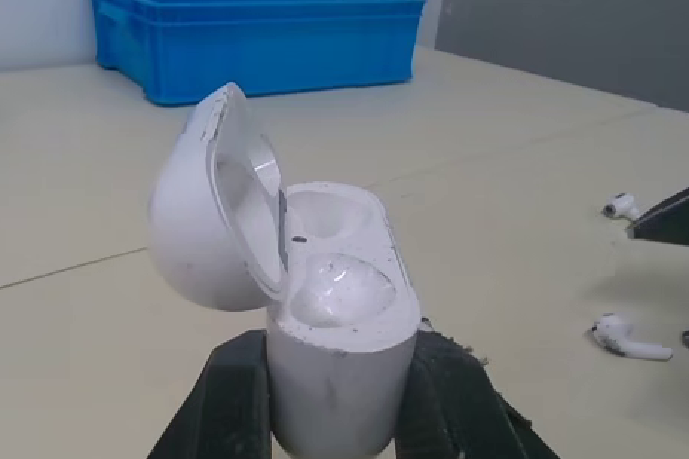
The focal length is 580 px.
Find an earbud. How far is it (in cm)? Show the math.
Location: (611, 330)
Opposite edges: (596, 322), (657, 360)
Size in pixels = sqrt((657 - 596)^2 + (360 - 322)^2) = 72 px
Actual size ≈ 3.0 cm
Distance from the camera = focal length * actual size / size in pixels = 580 * 3.0 / 72 = 24.2 cm
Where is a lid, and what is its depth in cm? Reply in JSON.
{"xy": [241, 277], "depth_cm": 7.4}
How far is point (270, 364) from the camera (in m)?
0.081
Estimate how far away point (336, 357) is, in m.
0.073
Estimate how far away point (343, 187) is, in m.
0.103
